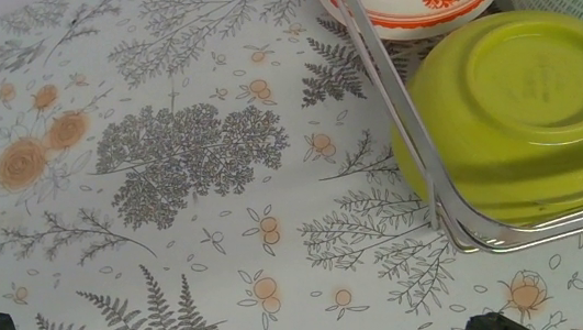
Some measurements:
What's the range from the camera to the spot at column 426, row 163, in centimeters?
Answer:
Maybe 18.3 cm.
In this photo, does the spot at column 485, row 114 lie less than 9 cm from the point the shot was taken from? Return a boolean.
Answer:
False
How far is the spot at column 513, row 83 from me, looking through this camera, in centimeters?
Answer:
The camera is 21.8 cm from the spot at column 513, row 83.
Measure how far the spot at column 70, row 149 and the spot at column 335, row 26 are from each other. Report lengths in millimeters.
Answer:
203 mm or so.
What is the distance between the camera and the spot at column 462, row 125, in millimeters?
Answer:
I'd say 214 mm.
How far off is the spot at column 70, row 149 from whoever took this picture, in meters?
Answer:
0.318 m, roughly.
